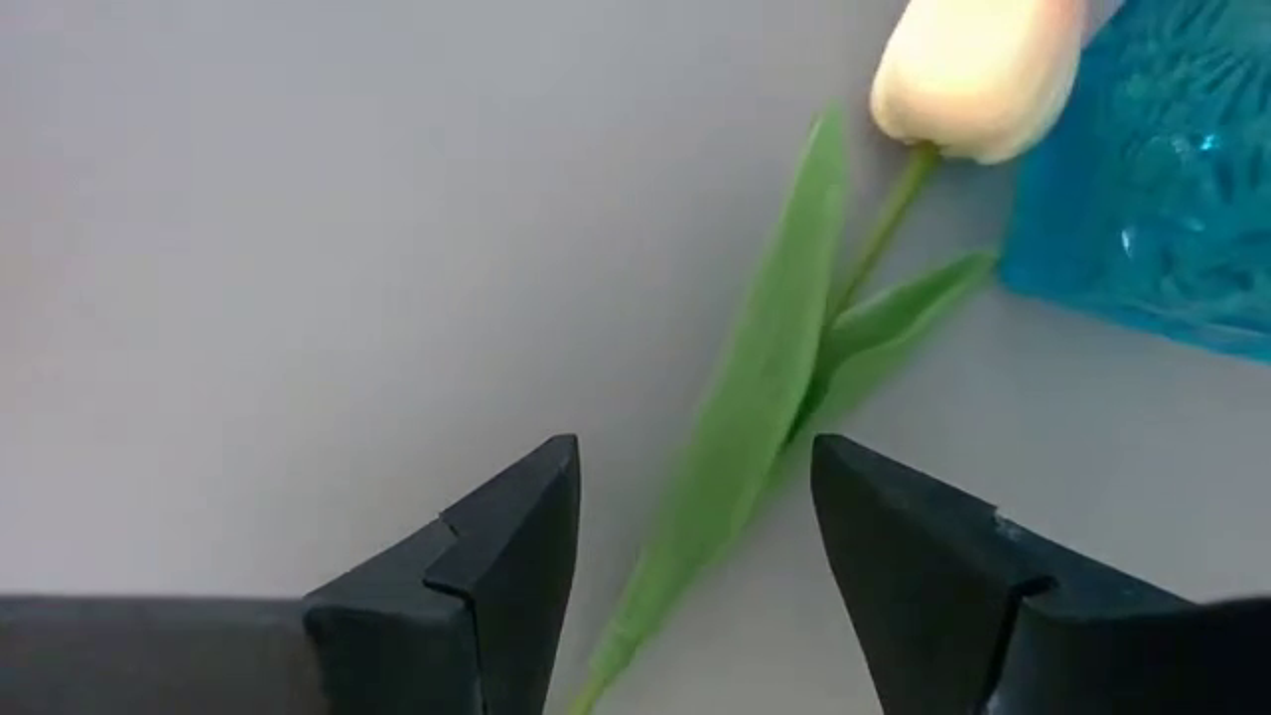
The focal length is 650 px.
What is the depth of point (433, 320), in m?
0.112
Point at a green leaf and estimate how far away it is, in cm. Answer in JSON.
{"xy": [711, 495], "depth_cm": 11.5}
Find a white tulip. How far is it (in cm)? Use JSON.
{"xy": [978, 70], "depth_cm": 9.7}
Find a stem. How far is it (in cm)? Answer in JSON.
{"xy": [924, 155], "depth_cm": 11.6}
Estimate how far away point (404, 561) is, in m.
0.065
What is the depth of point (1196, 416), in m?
0.124
